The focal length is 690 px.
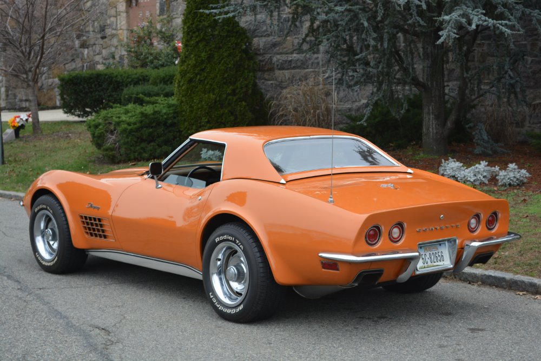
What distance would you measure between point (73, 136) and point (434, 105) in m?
9.74

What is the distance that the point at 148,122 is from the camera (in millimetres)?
13273

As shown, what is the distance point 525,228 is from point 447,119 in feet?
16.4

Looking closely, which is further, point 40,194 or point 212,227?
point 40,194

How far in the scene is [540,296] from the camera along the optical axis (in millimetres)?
5555

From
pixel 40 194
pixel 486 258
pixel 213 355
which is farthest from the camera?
pixel 40 194

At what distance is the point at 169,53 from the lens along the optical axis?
67.1 ft

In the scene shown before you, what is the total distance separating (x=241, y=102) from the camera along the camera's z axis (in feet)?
44.7

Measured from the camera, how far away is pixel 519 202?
8281mm

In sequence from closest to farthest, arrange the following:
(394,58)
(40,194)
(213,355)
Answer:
(213,355), (40,194), (394,58)

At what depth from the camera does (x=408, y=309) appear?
5203 mm

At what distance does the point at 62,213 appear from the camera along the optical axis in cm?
622

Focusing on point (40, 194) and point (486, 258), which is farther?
point (40, 194)

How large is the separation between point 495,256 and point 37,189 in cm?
435

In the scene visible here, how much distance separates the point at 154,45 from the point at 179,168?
16391 mm

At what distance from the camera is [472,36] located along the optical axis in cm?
1149

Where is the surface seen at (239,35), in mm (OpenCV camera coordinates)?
(-612, -2898, 13797)

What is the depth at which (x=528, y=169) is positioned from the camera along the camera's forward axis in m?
10.2

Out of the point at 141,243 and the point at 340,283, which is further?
the point at 141,243

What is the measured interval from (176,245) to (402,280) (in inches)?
70.0

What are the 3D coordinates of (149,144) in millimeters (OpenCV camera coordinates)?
(-2347, -698, 13375)

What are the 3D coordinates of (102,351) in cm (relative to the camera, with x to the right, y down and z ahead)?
(-105, 107, 431)

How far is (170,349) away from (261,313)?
2.31 feet
